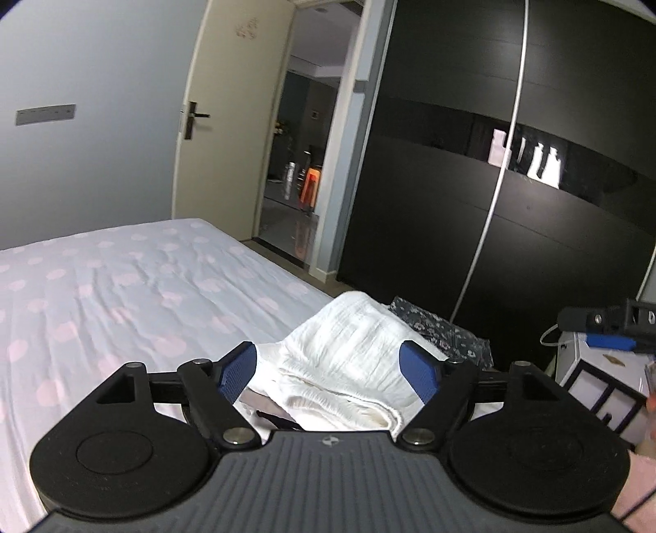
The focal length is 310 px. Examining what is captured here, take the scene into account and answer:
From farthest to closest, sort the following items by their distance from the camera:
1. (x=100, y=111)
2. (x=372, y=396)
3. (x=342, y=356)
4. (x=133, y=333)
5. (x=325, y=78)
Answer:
(x=325, y=78) > (x=100, y=111) > (x=133, y=333) > (x=342, y=356) > (x=372, y=396)

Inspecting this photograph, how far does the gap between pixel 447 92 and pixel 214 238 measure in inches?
55.16

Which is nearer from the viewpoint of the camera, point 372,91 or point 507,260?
point 507,260

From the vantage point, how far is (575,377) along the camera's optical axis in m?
0.606

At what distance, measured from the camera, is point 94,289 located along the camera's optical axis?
25.95 inches

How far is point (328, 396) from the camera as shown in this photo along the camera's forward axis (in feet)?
0.945

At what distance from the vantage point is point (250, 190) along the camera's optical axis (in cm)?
229.5

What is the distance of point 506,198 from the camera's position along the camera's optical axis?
1313mm

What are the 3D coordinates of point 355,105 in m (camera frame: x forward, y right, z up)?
(1.654, 0.155, 1.059)

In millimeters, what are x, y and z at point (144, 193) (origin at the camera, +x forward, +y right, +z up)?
(1642, -1170, 548)

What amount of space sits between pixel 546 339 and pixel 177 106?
8.227 ft

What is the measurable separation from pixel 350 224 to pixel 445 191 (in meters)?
0.669

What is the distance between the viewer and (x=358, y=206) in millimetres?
1900

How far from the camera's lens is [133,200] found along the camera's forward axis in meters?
1.607

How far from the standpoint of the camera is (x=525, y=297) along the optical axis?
4.398 ft

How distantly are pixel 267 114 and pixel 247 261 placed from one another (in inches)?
63.91

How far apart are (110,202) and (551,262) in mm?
2453

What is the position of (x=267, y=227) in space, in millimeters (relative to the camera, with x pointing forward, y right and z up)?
(2998, -612, 524)

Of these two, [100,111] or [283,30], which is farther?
[283,30]

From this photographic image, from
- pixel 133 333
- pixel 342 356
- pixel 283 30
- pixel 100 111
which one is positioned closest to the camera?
pixel 342 356

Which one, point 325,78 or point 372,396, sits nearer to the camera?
point 372,396

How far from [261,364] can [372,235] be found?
162.7 cm

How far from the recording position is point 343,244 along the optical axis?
80.97 inches
